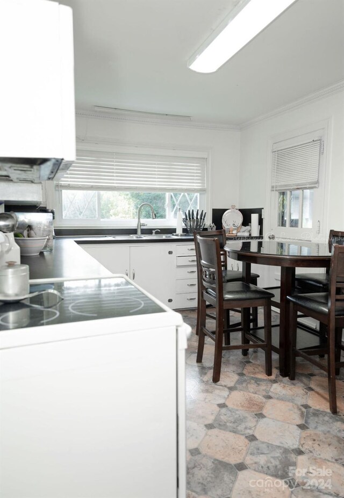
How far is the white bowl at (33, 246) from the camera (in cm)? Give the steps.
Opposite edges: (15, 242), (47, 241)
Physical size: about 23.2 cm
Size in the image = sqrt((47 - 15)^2 + (242 - 241)^2) = 32 px
Focal length: about 340 px
Depth = focal length * physical size / size in the image = 340 * 23.2 / 32 = 246.5 cm
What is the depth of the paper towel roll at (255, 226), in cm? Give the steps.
Opposite edges: (255, 213), (255, 236)
Physical size: about 30.4 cm
Size in the image = 236 - 213 = 23 px
Depth = focal length * physical size / size in the image = 340 * 30.4 / 23 = 449.4 cm
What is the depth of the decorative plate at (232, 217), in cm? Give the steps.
Opposite edges: (233, 205), (233, 233)
Physical size: about 39.5 cm
Size in the image = 233 - 205 = 28 px
Depth = focal length * physical size / size in the image = 340 * 39.5 / 28 = 479.6 cm
